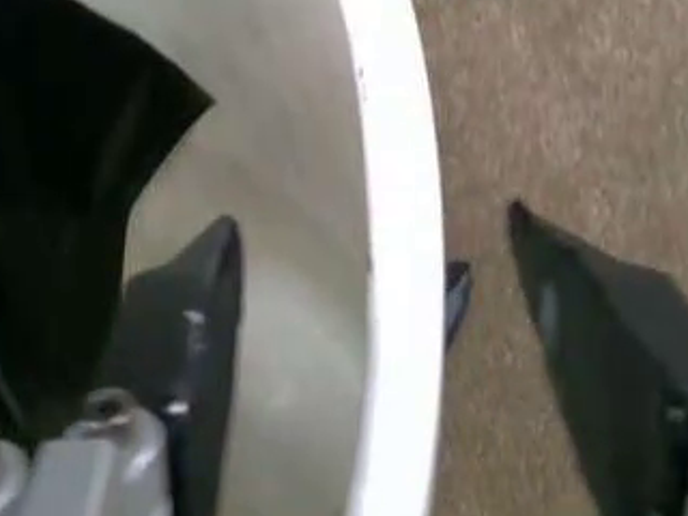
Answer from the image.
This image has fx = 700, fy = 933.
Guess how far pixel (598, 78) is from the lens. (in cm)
38.6 centimeters.
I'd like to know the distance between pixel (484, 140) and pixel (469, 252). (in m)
0.051 meters.
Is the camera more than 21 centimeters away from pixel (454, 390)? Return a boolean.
True
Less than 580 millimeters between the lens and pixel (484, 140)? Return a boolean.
True
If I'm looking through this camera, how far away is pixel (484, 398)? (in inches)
13.6 inches.
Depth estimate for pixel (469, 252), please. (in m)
0.371 meters.
